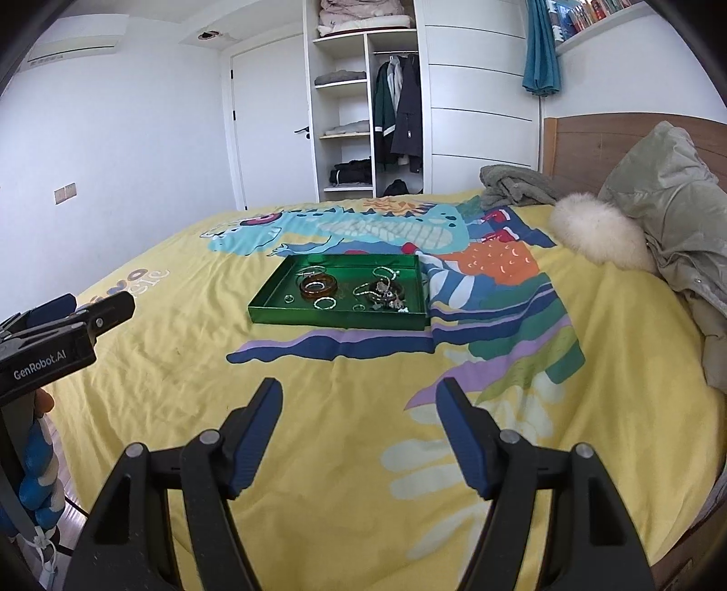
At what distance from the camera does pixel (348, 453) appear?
It's 266 mm away.

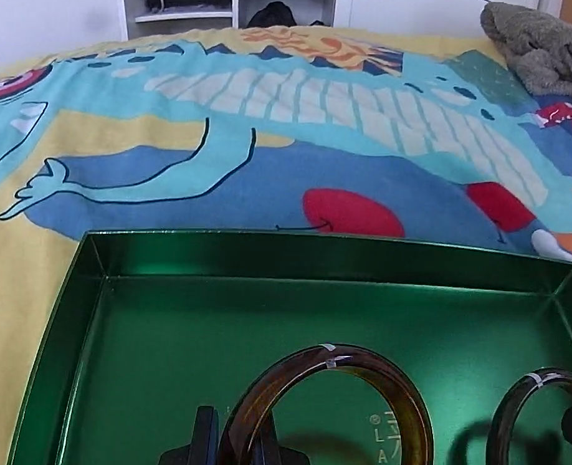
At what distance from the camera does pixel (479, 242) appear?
It's 243 mm away.

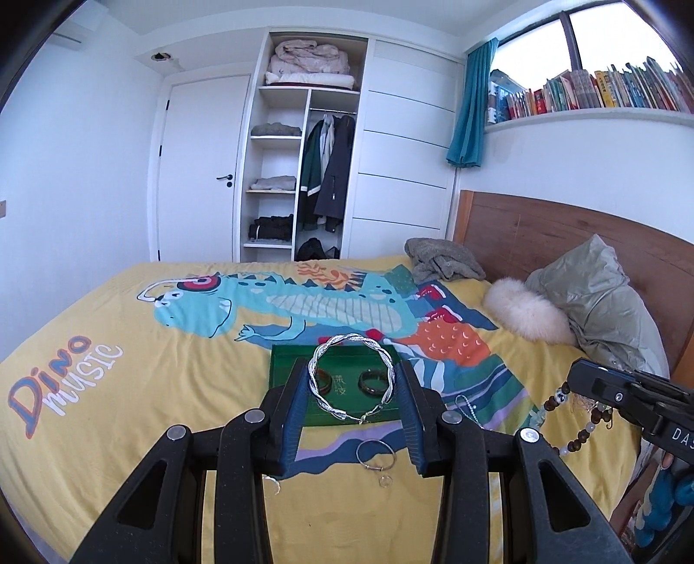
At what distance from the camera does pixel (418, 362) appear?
It's 604 mm away.

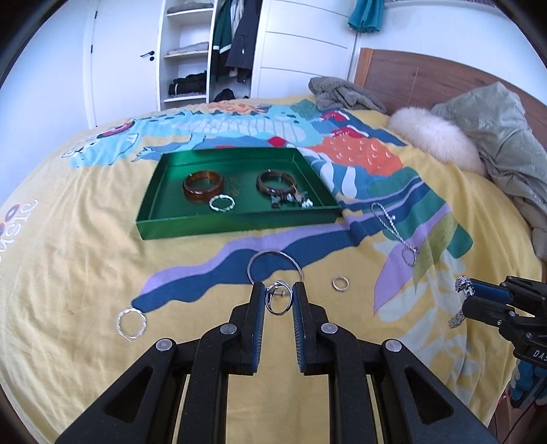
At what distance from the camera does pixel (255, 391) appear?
It's 155 mm away.

